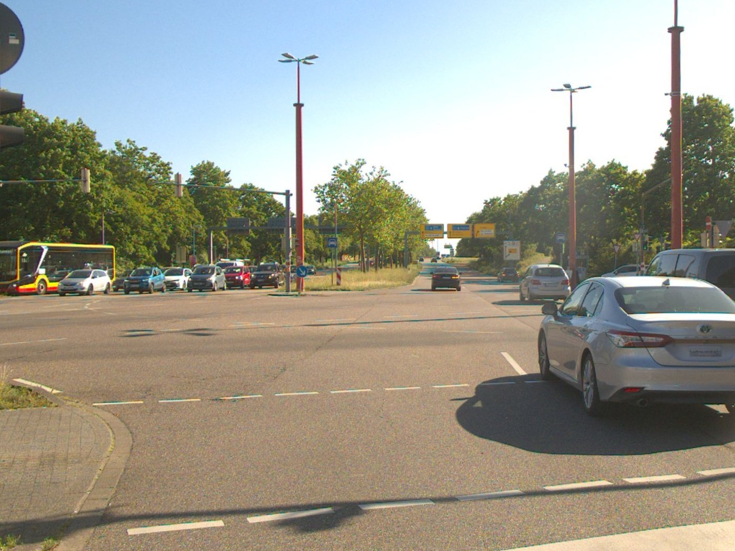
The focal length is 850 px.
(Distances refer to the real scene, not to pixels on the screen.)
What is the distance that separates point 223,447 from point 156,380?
466 cm

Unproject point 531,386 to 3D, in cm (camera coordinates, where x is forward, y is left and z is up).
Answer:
(1110, -218, -140)

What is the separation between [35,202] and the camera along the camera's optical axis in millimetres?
63698

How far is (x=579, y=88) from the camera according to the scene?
54.0 metres

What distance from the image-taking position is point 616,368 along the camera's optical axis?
8113 millimetres

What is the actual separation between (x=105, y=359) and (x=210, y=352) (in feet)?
5.87

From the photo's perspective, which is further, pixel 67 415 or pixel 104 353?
pixel 104 353

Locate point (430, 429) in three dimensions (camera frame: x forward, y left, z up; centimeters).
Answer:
(828, -62, -144)

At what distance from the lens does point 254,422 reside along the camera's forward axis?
8.74 m

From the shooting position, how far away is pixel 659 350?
7.71m

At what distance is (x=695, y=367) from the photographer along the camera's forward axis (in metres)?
7.68

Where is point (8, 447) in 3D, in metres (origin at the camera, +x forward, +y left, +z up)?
(7.60, 3.10, -1.42)

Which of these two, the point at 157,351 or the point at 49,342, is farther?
the point at 49,342

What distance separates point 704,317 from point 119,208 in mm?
73737

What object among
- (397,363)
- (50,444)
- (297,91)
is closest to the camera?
(50,444)

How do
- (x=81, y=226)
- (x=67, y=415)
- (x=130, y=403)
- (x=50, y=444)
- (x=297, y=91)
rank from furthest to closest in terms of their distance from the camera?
(x=81, y=226)
(x=297, y=91)
(x=130, y=403)
(x=67, y=415)
(x=50, y=444)

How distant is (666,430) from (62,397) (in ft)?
22.8

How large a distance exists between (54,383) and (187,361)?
246 centimetres

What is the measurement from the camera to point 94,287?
168 feet

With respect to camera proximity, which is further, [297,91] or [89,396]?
[297,91]

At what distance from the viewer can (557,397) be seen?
1019 cm

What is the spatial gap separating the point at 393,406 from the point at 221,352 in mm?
6333

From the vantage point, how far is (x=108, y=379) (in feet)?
38.8
